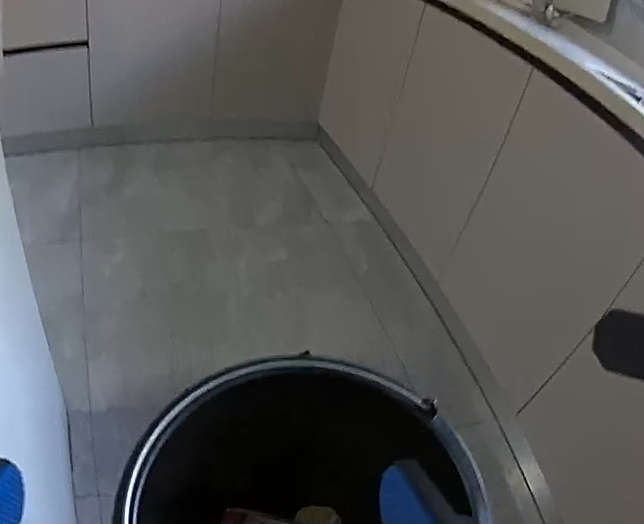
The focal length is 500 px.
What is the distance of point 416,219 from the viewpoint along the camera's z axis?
4.818 feet

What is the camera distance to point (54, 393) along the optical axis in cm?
75.7

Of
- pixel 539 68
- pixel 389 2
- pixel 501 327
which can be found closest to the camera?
pixel 539 68

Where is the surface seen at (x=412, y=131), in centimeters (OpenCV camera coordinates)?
(27.6, -37.9, 141.1)

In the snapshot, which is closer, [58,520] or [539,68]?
[58,520]

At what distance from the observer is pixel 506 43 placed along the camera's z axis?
3.365ft

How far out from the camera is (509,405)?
3.754 feet

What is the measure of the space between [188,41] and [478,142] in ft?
3.253

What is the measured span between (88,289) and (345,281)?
71.0cm

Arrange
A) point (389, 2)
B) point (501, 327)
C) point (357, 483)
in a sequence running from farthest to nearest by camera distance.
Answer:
point (389, 2) > point (501, 327) > point (357, 483)

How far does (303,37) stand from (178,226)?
0.839 meters

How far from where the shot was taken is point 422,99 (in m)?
1.344

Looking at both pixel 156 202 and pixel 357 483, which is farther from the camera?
pixel 156 202

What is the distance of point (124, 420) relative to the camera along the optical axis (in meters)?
0.942

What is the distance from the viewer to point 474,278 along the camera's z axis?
1254mm

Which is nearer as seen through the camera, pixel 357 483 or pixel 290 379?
pixel 290 379

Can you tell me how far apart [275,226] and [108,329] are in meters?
0.629

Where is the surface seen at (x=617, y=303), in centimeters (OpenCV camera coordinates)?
(58.2, 5.5, 84.6)

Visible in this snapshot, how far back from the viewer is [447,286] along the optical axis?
4.477ft

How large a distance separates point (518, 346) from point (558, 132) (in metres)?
0.492

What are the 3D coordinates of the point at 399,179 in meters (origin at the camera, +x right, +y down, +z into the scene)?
(0.244, -0.253, 1.510)

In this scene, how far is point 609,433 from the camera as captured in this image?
855 millimetres

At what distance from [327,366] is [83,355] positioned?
2.895 ft
